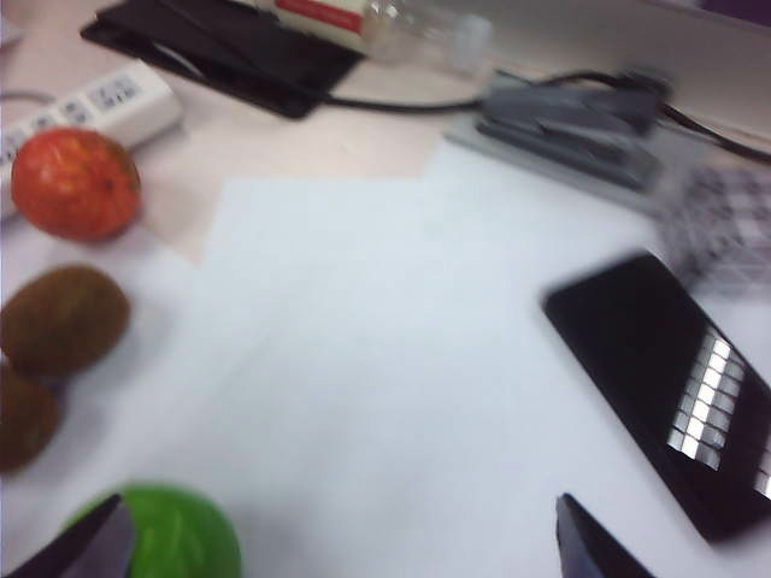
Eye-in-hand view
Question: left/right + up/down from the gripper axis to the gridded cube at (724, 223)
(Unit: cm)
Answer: Move 19.0 cm to the right and 4.8 cm down.

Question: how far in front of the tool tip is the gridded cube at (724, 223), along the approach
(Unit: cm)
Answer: About 22.2 cm along the axis.

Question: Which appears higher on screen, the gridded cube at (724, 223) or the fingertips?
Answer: In the image, the gridded cube at (724, 223) appears higher than the fingertips.

